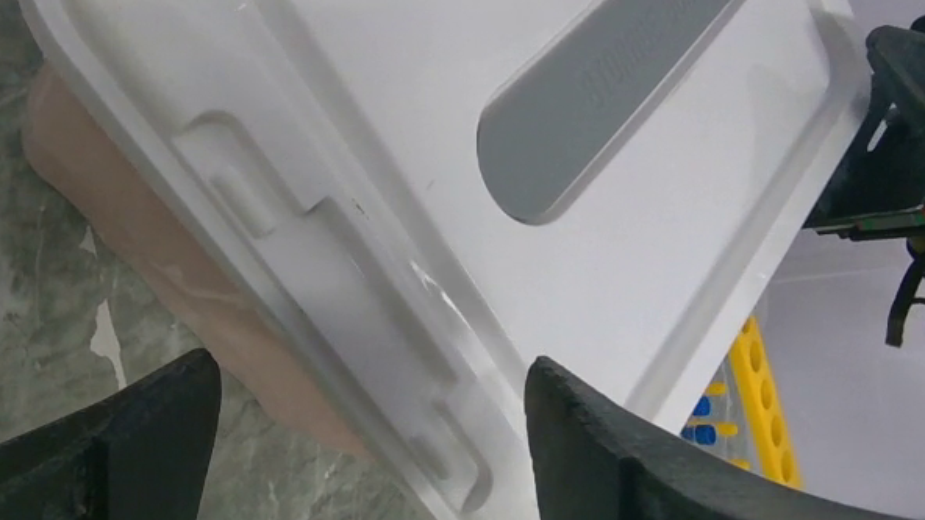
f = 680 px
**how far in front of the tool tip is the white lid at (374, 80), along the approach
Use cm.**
Estimated 5.2 cm.

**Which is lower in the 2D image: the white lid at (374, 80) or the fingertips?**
In the 2D image, the fingertips appear lower than the white lid at (374, 80).

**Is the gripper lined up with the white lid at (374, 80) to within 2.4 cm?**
no

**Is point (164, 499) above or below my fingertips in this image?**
Point (164, 499) appears below the fingertips in the image.

